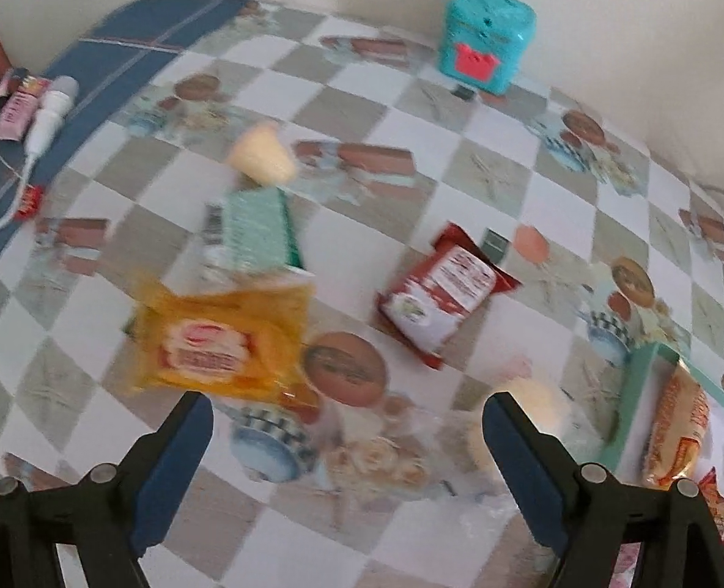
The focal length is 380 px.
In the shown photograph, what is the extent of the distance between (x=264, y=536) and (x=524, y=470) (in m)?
0.161

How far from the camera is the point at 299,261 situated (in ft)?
0.737

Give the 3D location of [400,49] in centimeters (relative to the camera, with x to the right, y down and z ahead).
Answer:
(4.4, -26.1, 34.0)

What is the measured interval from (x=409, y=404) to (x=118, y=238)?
235mm

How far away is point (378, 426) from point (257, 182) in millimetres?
178

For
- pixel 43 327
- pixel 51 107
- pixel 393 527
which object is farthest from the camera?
pixel 51 107

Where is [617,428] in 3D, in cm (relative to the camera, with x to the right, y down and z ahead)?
(17.1, 8.9, 19.7)

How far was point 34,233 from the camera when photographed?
232 mm

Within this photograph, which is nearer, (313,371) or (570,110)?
(313,371)

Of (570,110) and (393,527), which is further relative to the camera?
(570,110)

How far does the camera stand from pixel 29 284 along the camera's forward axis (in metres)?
0.215

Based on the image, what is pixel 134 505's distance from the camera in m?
0.058

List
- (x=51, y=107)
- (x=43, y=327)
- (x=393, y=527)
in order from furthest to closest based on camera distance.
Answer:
(x=51, y=107)
(x=43, y=327)
(x=393, y=527)

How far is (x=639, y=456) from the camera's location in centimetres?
19.7

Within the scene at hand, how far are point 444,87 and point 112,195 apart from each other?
0.314 metres

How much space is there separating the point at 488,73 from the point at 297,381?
1.042ft

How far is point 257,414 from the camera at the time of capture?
20.0 cm

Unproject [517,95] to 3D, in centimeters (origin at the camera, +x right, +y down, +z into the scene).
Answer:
(16.2, -20.4, 32.6)

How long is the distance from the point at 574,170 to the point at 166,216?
0.345 meters

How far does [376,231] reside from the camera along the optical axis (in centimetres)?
25.0

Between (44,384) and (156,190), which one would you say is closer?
(44,384)

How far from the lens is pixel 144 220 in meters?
0.242

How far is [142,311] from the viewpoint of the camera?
176mm
